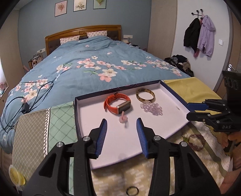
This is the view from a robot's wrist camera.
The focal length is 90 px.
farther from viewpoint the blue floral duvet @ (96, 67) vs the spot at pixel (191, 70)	spot at pixel (191, 70)
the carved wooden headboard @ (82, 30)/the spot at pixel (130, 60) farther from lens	carved wooden headboard @ (82, 30)
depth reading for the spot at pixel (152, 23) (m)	1.80
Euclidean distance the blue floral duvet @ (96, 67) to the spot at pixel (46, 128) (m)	0.47
